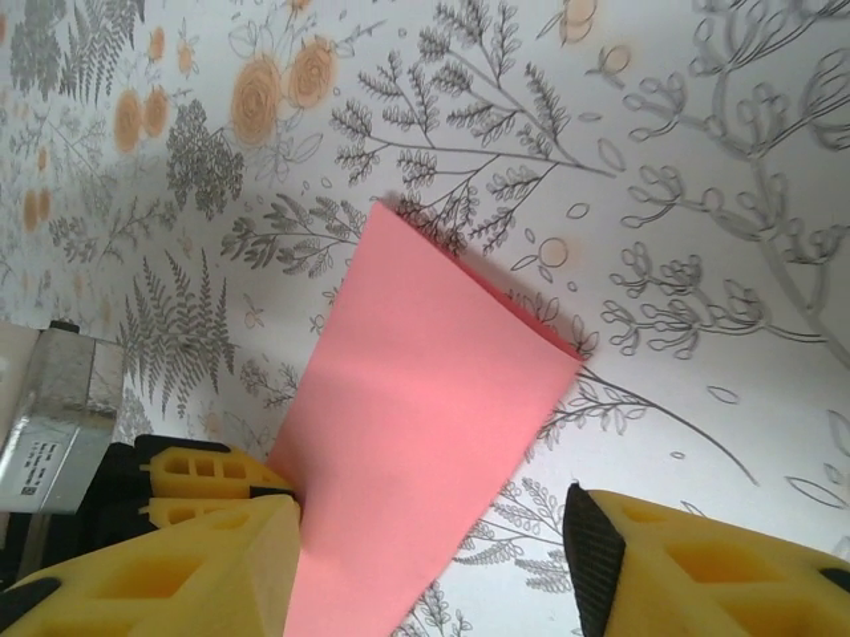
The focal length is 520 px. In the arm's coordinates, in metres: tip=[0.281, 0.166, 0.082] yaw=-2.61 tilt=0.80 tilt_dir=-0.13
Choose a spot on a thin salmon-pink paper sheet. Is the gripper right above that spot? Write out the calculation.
Thin salmon-pink paper sheet: pixel (429, 388)
Spot straight below the gripper: (589, 442)
Offset right in the picture ~ -0.055 m
Offset up in the picture ~ 0.013 m
Picture right, in the arm's axes = (cos(yaw), sin(yaw)) = (cos(-2.61), sin(-2.61)) = (-0.862, -0.507)
Picture up, in the arm's axes = (-sin(yaw), cos(yaw)) = (0.507, -0.862)
Move = offset right * picture right + offset up * picture up = -0.055 * (-0.862, -0.507) + 0.013 * (0.507, -0.862) = (0.054, 0.017) m
Goal = tip + move = (0.281, 0.166) + (0.054, 0.017) = (0.335, 0.183) m
Length of the move = sqrt(0.054**2 + 0.017**2) = 0.057 m
Lined up (within 0.02 m)? 0.057 >= 0.02, so no
